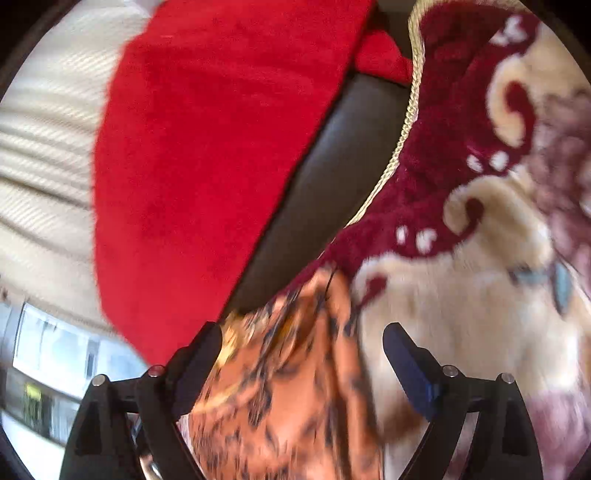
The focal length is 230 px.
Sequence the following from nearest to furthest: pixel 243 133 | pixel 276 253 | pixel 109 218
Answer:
pixel 243 133, pixel 276 253, pixel 109 218

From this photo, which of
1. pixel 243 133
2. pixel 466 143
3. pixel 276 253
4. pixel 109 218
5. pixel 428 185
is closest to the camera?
pixel 466 143

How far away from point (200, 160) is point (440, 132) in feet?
0.832

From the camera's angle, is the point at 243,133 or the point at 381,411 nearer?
the point at 381,411

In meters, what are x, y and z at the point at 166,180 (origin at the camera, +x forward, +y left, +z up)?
(0.264, 0.185, 0.109)

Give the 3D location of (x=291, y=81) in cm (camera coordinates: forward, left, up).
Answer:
(16.7, 0.9, 16.8)

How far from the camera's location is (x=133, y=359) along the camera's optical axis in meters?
1.090

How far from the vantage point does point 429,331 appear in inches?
5.04

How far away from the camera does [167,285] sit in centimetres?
38.2

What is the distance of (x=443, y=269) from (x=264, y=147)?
0.196 meters

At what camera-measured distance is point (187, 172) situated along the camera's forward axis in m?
0.249

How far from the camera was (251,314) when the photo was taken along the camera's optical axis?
31.5 cm

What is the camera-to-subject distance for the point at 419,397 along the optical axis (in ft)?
0.219

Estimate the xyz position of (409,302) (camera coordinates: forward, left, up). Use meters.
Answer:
(0.149, -0.077, -0.031)

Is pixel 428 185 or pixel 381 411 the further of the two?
pixel 428 185

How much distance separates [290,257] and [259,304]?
9.9cm

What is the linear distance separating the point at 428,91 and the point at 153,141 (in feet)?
1.078

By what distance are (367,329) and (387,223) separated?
3.62 inches

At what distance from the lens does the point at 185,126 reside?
0.712 ft

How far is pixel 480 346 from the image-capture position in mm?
96

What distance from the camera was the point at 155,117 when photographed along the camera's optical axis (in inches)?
8.52
